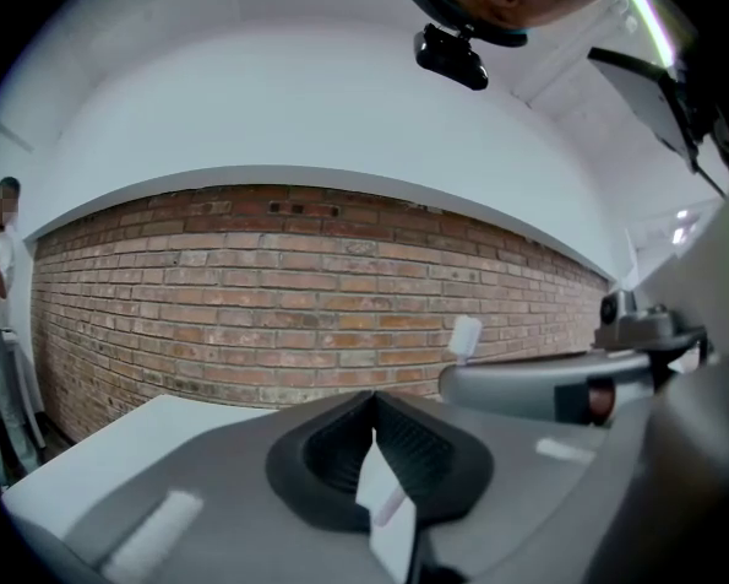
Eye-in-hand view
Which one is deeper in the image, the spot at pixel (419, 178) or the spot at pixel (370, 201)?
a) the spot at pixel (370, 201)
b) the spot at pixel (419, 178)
a
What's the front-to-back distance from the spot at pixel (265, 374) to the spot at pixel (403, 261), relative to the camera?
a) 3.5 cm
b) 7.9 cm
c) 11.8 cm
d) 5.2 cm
c
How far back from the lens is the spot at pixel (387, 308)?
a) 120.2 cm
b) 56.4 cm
b
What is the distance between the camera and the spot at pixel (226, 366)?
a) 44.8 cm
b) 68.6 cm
a
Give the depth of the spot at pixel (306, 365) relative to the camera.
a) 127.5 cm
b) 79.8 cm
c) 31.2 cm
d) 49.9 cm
d
